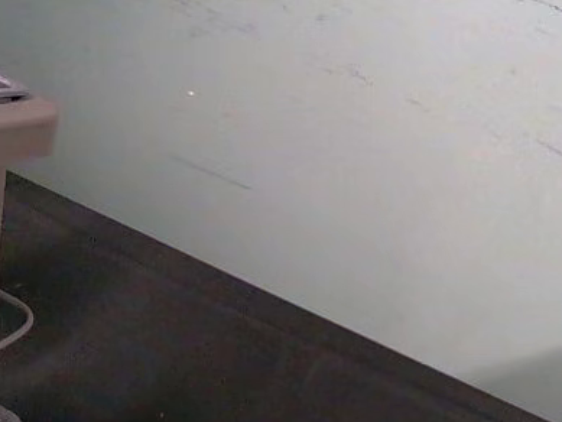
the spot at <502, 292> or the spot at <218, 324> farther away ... The spot at <502, 292>.
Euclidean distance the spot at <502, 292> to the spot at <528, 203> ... 4.6 inches.
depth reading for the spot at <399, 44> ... 25.2 inches.
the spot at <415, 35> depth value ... 24.9 inches.
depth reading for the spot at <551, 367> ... 27.2 inches.
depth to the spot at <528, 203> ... 25.3 inches.
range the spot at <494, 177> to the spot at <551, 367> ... 10.0 inches.
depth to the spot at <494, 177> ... 25.5 inches.
